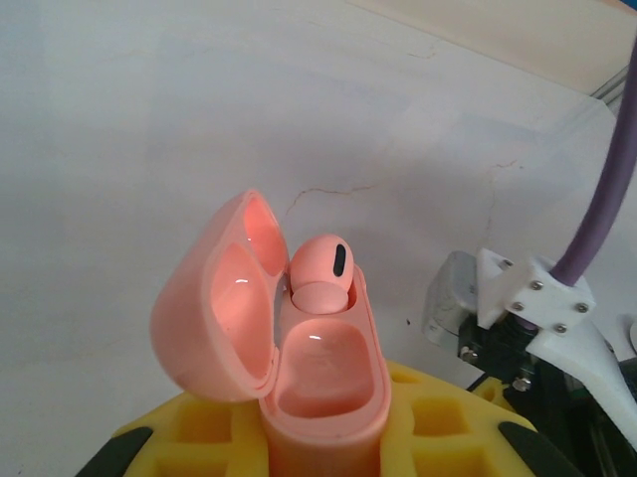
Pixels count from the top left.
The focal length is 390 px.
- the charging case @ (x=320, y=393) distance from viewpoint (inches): 2.7
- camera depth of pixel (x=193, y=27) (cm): 31.4
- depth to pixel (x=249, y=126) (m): 0.283
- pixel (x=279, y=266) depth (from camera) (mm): 93
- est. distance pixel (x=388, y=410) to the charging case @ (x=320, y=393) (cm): 1.2
